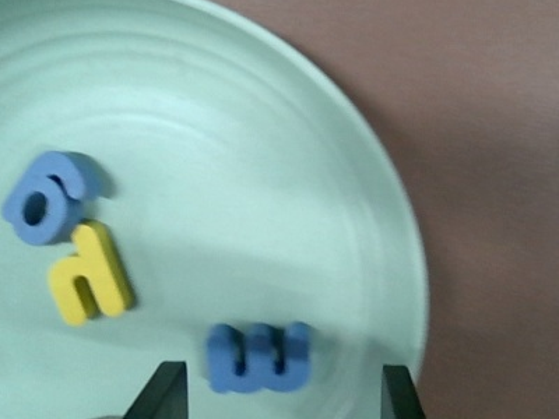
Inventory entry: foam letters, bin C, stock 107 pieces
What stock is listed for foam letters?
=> The listed stock is 107 pieces.
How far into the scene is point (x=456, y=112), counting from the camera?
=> 176 millimetres
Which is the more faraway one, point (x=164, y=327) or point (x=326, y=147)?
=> point (x=164, y=327)
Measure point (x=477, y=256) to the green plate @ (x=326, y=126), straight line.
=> 74 millimetres
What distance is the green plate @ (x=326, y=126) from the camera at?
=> 166 millimetres
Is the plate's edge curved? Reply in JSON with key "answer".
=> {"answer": "yes"}
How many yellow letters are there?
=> There is one yellow letter.
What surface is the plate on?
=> The plate is on a plain brown surface.
